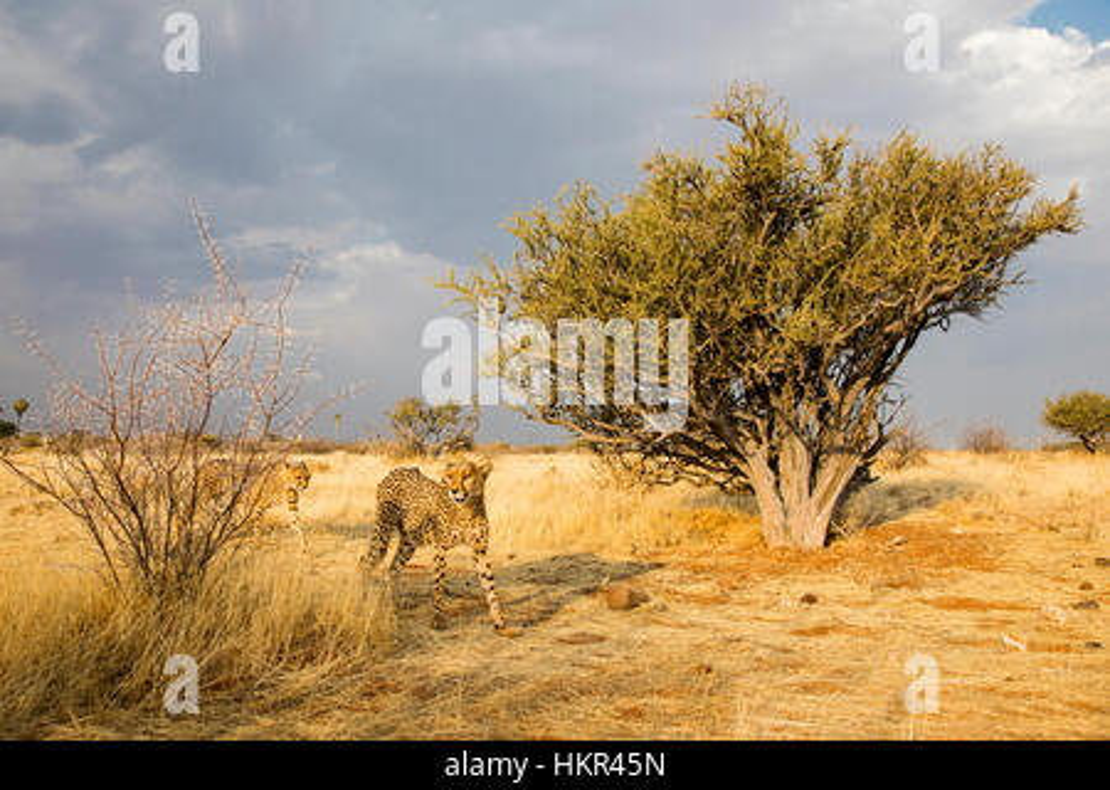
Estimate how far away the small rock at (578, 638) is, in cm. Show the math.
Edges: (557, 638), (605, 638)
Physical span ~ 38.2 cm
Span in the image = 605 - 557 = 48 px
Focal length ~ 690 px
Distance = focal length * physical span / span in the image = 690 * 38.2 / 48 = 549.1 cm
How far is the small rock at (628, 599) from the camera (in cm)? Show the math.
Edges: (604, 597), (647, 597)
Physical span ~ 40.5 cm
Span in the image = 647 - 604 = 43 px
Distance = focal length * physical span / span in the image = 690 * 40.5 / 43 = 649.9 cm
